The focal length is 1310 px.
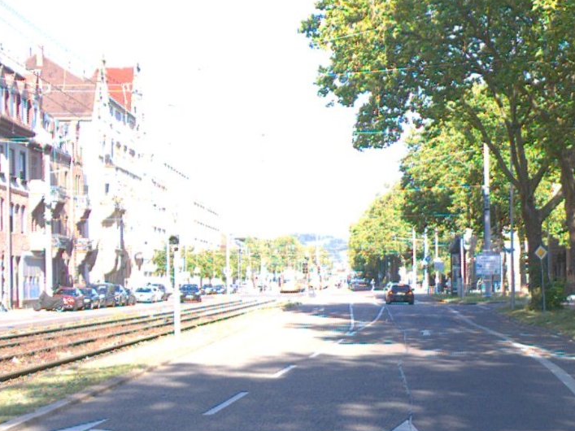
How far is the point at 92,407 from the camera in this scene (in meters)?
17.5

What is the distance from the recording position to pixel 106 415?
1664 cm

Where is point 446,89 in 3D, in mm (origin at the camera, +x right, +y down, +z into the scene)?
(5783, -4403, 47789)

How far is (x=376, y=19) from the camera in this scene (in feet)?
149

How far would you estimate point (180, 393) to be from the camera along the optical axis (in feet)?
64.5

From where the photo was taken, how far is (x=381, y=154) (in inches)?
2004

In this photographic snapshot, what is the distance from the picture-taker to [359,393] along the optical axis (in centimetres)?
1920

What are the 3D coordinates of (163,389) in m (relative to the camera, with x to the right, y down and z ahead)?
(-1.90, 2.57, 20.57)

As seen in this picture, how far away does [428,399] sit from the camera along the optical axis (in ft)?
59.9

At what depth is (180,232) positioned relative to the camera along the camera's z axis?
34.8 m

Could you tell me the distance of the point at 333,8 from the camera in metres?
44.9
